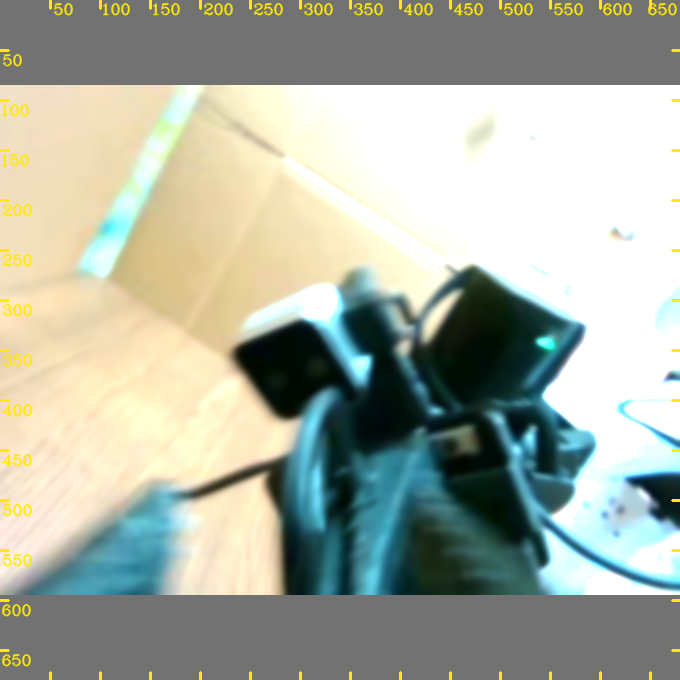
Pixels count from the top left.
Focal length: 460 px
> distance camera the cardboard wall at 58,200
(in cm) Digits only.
71.6
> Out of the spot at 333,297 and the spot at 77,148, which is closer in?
spot at 333,297
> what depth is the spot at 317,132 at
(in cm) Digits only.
88.8
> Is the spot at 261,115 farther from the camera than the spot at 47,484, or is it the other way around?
spot at 261,115
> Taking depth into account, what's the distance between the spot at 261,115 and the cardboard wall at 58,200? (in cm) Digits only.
40.9
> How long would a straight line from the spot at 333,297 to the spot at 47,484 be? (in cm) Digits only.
47.2
